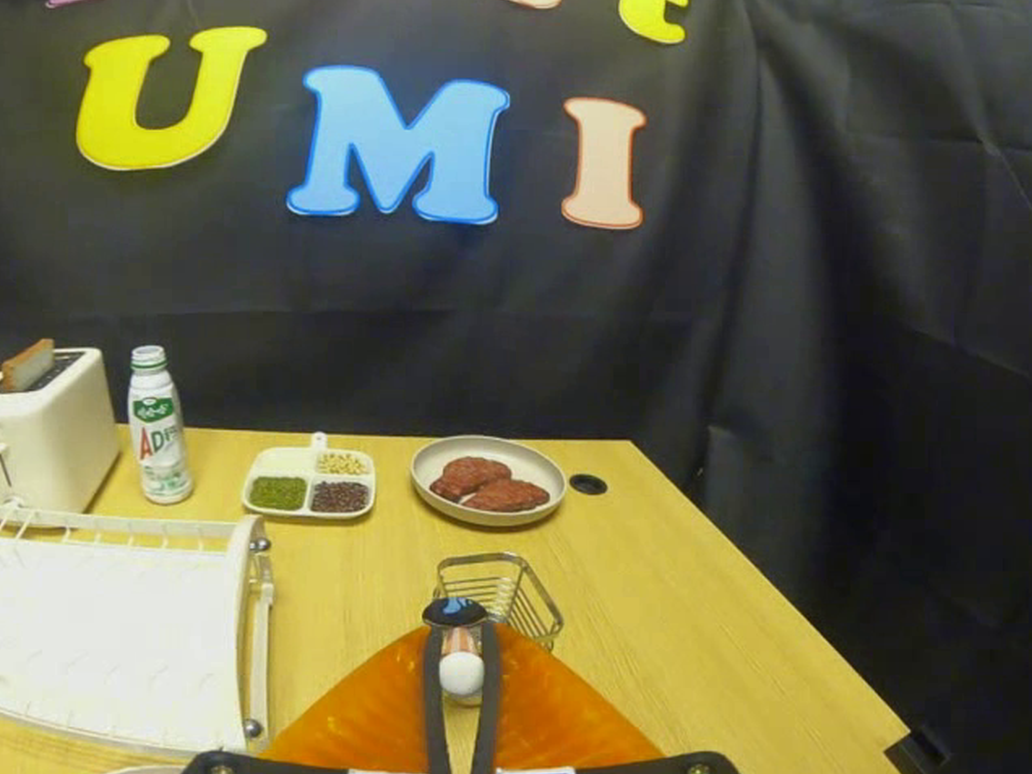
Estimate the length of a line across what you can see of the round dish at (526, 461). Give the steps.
Real size ~ 19.4 cm
Edges: (411, 466), (562, 497)
Size in pixels = sqrt((562 - 411)**2 + (497 - 466)**2) = 154 px
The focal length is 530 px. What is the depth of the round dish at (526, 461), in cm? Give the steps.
Depth = focal length * real size / size in pixels = 530 * 19.4 / 154 = 66.8 cm
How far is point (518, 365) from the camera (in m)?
0.920
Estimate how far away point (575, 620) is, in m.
0.447
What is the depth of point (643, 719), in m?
0.333
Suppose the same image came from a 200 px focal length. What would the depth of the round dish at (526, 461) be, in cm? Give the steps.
Depth = focal length * real size / size in pixels = 200 * 19.4 / 154 = 25.2 cm
